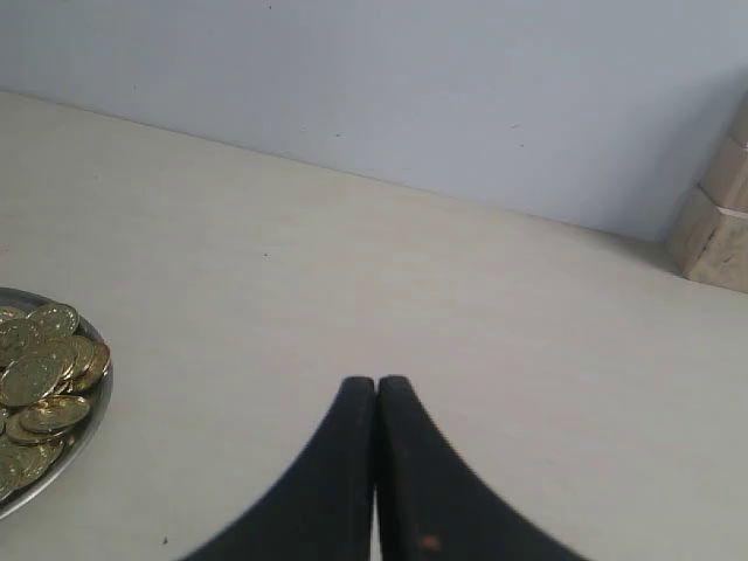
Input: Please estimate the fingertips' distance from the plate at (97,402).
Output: ~25.7 centimetres
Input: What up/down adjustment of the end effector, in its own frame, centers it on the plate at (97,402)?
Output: down 11.4 centimetres
